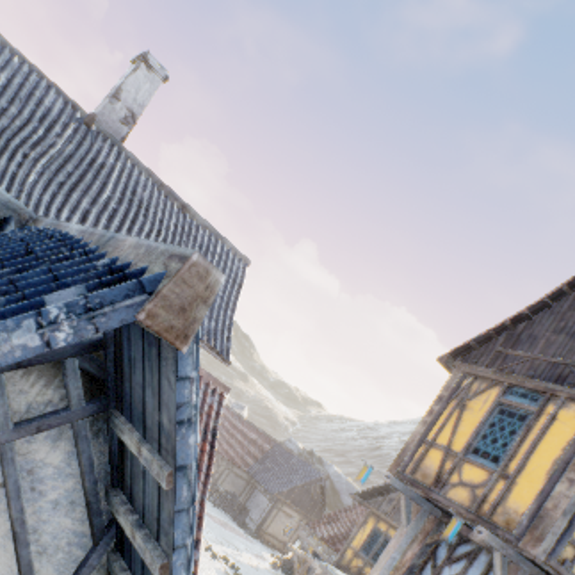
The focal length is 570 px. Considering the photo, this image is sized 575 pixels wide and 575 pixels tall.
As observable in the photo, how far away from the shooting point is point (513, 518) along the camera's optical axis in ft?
34.6

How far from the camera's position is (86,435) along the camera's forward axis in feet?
9.01

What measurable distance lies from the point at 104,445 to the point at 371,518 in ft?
85.0

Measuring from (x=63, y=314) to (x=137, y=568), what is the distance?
1.58m

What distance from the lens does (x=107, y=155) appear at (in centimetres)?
1423

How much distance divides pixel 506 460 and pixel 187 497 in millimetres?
10576

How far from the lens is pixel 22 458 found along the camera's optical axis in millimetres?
2605

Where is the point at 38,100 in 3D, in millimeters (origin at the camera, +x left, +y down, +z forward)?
(5878, -4327, 13083)

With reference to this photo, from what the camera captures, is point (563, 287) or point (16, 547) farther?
point (563, 287)

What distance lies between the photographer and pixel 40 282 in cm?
230

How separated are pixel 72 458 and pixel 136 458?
0.43 metres

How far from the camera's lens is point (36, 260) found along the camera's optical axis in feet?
9.15

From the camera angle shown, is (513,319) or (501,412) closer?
(501,412)

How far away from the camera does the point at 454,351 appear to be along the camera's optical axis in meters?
14.3

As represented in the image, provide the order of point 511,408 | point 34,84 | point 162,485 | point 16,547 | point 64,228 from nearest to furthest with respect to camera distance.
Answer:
point 162,485, point 16,547, point 64,228, point 511,408, point 34,84

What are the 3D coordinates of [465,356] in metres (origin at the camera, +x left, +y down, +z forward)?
(-4.12, 1.74, 14.31)

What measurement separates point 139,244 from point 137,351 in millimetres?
470

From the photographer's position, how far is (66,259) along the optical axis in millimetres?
2697

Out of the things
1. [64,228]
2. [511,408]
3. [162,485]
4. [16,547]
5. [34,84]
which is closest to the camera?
[162,485]

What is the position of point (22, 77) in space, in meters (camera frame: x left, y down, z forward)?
(6.19, -4.82, 12.95)

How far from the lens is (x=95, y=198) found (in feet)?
43.9

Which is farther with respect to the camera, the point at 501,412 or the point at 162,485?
the point at 501,412

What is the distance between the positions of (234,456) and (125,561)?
38567 mm
